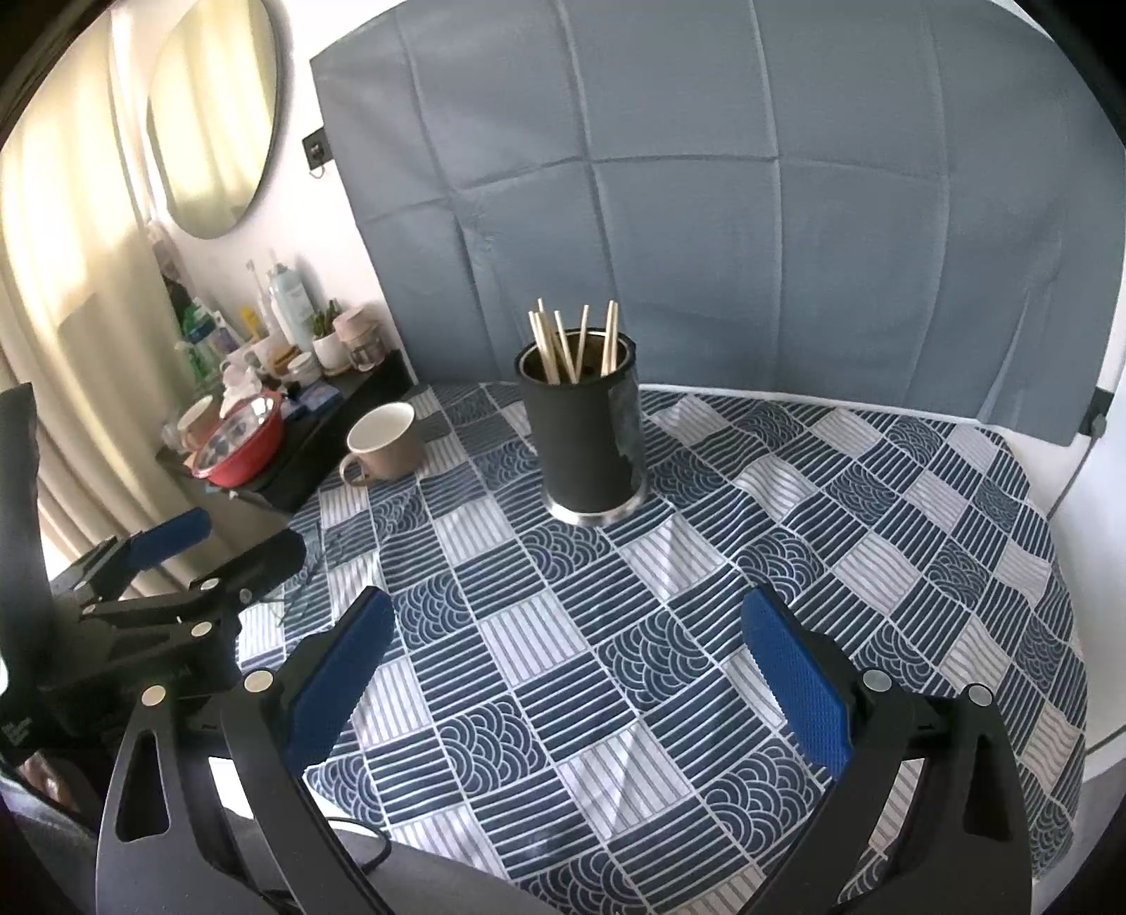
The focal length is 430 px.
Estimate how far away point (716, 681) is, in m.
0.294
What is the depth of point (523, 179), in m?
0.430
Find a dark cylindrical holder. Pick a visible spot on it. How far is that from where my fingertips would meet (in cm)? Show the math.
Where the fingertips would meet: pixel (565, 587), depth ≈ 12.9 cm
Dark cylindrical holder: pixel (588, 440), depth ≈ 37.2 cm
Forward = object depth − fingertip depth = 37.2 − 12.9 = 24.3 cm
Right of the fingertips ≈ 2.2 cm
Down from the fingertips ≈ -6.0 cm
Distance = √(forward² + right² + down²) = √(24.3² + 2.2² + (-6.0)²) = 25.1 cm
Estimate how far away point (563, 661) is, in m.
0.334
